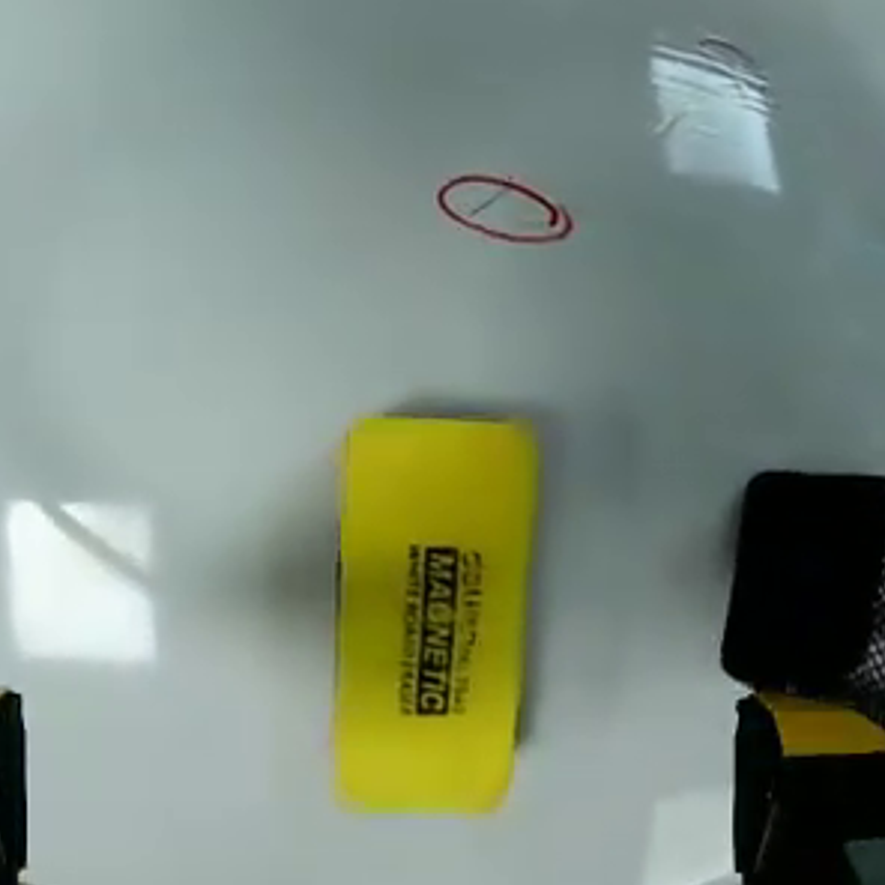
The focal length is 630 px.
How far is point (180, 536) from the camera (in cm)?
18.0
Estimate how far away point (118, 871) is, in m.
0.174
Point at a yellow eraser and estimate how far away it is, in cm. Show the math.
Pixel: (441, 491)
Endpoints: (340, 612), (525, 618)
Size in pixels = sqrt((525 - 340)^2 + (618 - 612)^2) = 185 px
True size: about 4.8 cm
Depth = focal length * true size / size in pixels = 630 * 4.8 / 185 = 16.3 cm
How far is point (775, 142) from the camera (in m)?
0.192
